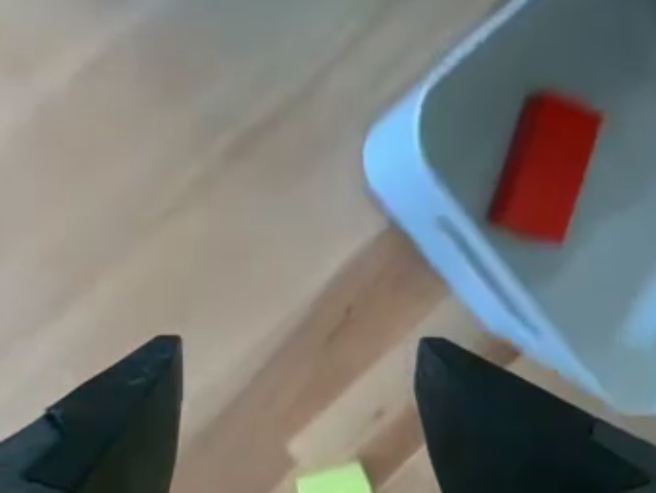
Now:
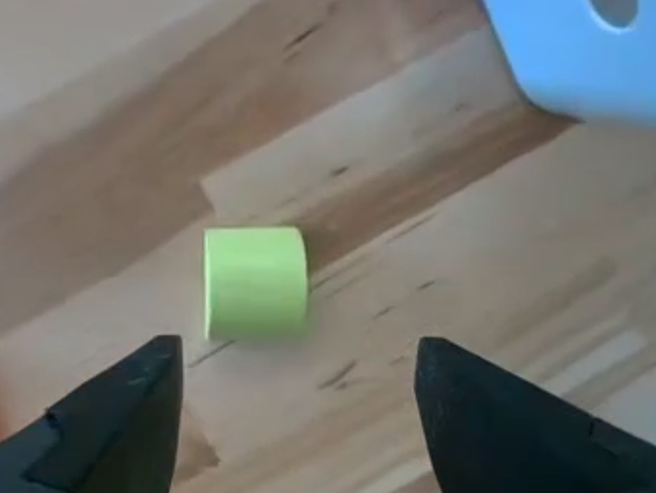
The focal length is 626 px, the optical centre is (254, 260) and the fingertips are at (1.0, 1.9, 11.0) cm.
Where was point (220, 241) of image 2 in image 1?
[307, 486]
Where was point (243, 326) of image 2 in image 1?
out of view
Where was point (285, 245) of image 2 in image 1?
[352, 477]
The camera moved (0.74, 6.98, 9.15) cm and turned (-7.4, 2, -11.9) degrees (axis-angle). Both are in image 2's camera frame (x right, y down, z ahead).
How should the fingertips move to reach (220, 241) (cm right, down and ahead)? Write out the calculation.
In image 1: (307, 486)
Lens distortion: small
With the camera's turn undone = (307, 486) rotated by (7.4, -2, 11.9) degrees = (246, 402)
Shift in y = 402 - 241 = 161 px
Pixels from centre = 402 - 260 = 142 px
Depth = (focal length * move down - pixels from centre * move ahead) / shift = (626 * 6.98 - 142 * 9.15) / 161 = (4369.48 - 1299.3) / 161 = 3070.18 / 161 = 19.1 cm
Right of the camera = (x - centre x) * depth / focal length = (220 - 254) * 19.1 / 626 = -1.0 cm
Down from the camera = (y - centre y) * depth / focal length = (241 - 260) * 19.1 / 626 = -0.6 cm
Offset = (right, down, depth) - fingertips = (-1.0, -0.6, 19.1) - (1.0, 1.9, 11.0) = (-2.0, -2.5, 8.1) cm
Between the fingers? no
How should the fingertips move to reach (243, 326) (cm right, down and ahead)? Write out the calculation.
In image 1: out of view, so can't triangulate
Depth ~ 18.8 cm
Right of the camera = (x - centre x) * depth / focal length = (243 - 254) * 18.8 / 626 = -0.3 cm
Down from the camera = (y - centre y) * depth / focal length = (326 - 260) * 18.8 / 626 = 2.0 cm
Offset = (right, down, depth) - fingertips = (-0.3, 2.0, 18.8) - (1.0, 1.9, 11.0) = (-1.3, 0.1, 7.8) cm
Between the fingers? no
